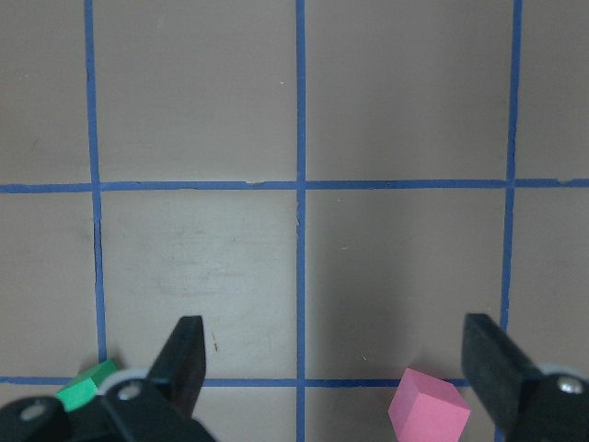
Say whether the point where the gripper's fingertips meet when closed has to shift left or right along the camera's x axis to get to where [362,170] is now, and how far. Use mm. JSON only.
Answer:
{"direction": "right", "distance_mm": 56}

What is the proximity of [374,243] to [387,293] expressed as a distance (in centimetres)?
6.0

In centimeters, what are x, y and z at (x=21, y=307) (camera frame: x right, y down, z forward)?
(-33.1, 10.4, 50.7)

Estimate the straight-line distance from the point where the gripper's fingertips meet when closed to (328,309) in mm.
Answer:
349

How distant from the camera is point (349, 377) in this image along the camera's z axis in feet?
1.67

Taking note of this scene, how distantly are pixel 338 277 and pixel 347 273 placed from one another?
0.01m

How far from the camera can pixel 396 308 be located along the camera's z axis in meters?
0.50

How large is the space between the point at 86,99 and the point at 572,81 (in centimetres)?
54.3

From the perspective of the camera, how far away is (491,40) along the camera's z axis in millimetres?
472

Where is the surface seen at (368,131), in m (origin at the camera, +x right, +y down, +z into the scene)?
(0.075, -0.099, 0.482)

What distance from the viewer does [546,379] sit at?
102mm

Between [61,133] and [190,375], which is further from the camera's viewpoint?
[61,133]

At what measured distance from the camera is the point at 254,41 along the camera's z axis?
475mm

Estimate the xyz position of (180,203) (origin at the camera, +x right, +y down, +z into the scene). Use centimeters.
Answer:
(-13.9, -1.9, 49.3)

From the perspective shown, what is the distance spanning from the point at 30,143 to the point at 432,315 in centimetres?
50.1

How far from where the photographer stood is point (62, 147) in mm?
489

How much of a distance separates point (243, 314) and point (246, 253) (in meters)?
0.07

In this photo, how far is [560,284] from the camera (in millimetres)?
495

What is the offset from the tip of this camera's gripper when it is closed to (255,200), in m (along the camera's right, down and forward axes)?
(-0.065, -0.060, 0.332)

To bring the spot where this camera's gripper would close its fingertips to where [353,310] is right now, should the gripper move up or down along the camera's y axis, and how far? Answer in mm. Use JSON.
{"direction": "down", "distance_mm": 68}

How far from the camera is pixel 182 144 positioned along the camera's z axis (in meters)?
0.49

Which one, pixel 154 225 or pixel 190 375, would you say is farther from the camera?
pixel 154 225

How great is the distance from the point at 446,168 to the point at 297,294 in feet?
0.73

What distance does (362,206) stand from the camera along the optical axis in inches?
19.28
